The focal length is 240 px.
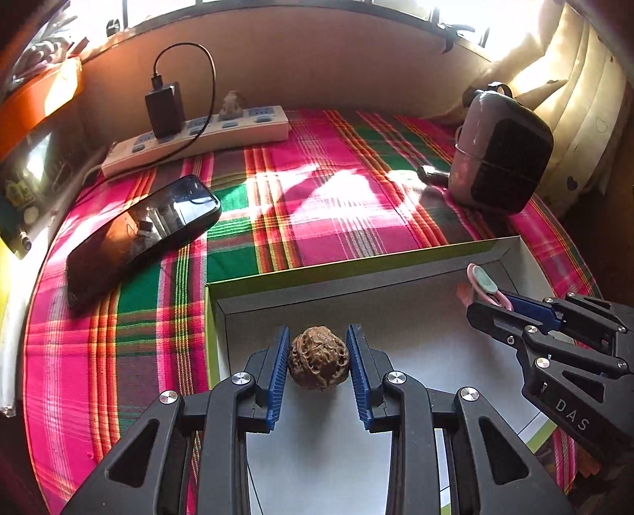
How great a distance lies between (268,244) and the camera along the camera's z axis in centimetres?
17.3

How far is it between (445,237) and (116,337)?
0.274 meters

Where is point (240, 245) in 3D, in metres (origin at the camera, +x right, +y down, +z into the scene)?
(-0.055, -0.017, 0.171)

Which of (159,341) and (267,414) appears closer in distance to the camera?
(267,414)

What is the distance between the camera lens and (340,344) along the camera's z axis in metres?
0.108

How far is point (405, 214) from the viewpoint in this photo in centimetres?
20.7

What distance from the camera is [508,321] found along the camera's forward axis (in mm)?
104

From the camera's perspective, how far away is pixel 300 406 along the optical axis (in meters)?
0.114

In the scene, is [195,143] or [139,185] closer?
[139,185]

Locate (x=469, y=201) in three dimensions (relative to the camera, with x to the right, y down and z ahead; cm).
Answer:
(15.9, -7.1, 21.2)

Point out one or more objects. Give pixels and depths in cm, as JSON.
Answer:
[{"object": "brown walnut", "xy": [319, 358], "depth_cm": 9.8}, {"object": "pink clip", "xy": [484, 285], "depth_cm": 12.7}, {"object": "black charger", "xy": [164, 109], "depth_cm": 20.0}, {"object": "shallow white box", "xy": [356, 273], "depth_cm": 13.9}, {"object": "plaid-covered tabletop", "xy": [317, 206], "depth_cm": 20.0}]

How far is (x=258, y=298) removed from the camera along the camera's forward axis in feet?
0.438

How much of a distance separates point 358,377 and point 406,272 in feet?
0.293

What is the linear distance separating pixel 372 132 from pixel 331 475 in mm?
383

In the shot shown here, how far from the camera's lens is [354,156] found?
25.9 cm

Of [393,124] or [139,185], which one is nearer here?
[139,185]

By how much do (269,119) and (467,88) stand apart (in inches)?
15.63

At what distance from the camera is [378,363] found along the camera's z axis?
8.7cm
